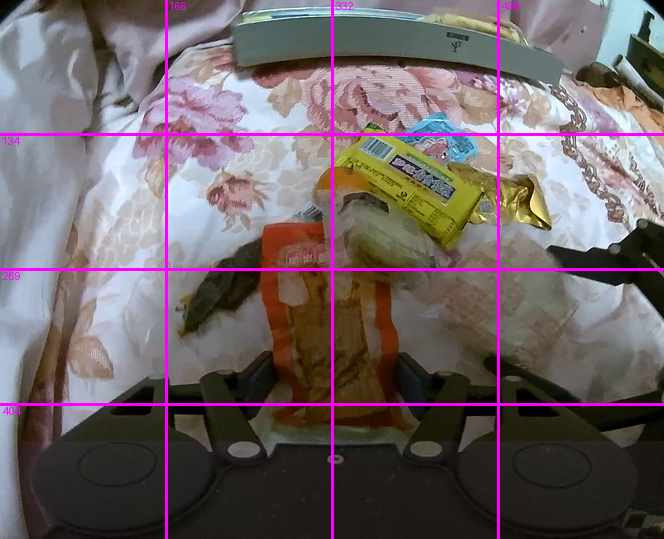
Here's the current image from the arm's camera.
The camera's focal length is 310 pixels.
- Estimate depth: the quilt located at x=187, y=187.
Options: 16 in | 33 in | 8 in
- 8 in
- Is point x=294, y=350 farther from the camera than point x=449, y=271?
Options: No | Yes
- No
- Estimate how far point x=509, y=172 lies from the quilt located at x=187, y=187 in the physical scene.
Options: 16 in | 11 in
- 11 in
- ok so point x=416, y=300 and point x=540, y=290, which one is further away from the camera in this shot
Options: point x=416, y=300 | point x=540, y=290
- point x=416, y=300
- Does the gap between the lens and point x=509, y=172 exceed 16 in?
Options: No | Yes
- No
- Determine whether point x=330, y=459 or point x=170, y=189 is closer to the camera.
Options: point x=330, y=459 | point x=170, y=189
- point x=330, y=459
